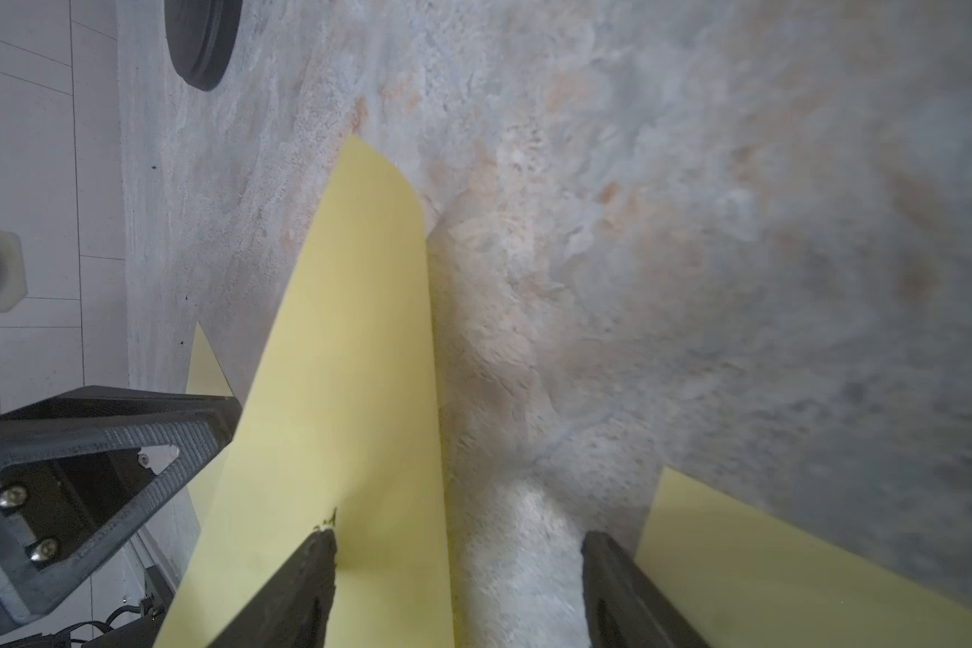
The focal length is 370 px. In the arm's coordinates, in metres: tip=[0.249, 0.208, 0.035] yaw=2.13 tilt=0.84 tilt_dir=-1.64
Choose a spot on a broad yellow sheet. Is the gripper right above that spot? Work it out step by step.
Broad yellow sheet: pixel (762, 586)
Spot straight below the gripper: (516, 512)
Error right in the image ≈ 0.059 m
Error up in the image ≈ 0.003 m
Image right, in the arm's axes = (cos(yaw), sin(yaw)) = (cos(2.13), sin(2.13)) = (-0.531, 0.848)
Image up, in the arm's axes = (-sin(yaw), cos(yaw)) = (-0.848, -0.531)
Move = error right × image right + error up × image up = 0.059 × (-0.531, 0.848) + 0.003 × (-0.848, -0.531) = (-0.034, 0.048) m
New position = tip + move = (0.249, 0.208) + (-0.034, 0.048) = (0.215, 0.256) m
Length of the move = √((-0.034)² + 0.048²) = 0.059 m
Lined up (within 0.02 m)? 0.059 ≥ 0.02, so no
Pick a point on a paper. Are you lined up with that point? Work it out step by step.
Paper: pixel (205, 369)
Spot straight below the gripper: (516, 512)
Error right in the image ≈ -0.298 m
Error up in the image ≈ 0.021 m
Image right, in the arm's axes = (cos(yaw), sin(yaw)) = (cos(2.13), sin(2.13)) = (-0.531, 0.848)
Image up, in the arm's axes = (-sin(yaw), cos(yaw)) = (-0.848, -0.531)
Move = error right × image right + error up × image up = -0.298 × (-0.531, 0.848) + 0.021 × (-0.848, -0.531) = (0.140, -0.264) m
New position = tip + move = (0.249, 0.208) + (0.140, -0.264) = (0.389, -0.056) m
Length of the move = √(0.140² + (-0.264)²) = 0.299 m
Lined up (within 0.02 m)? 0.299 ≥ 0.02, so no
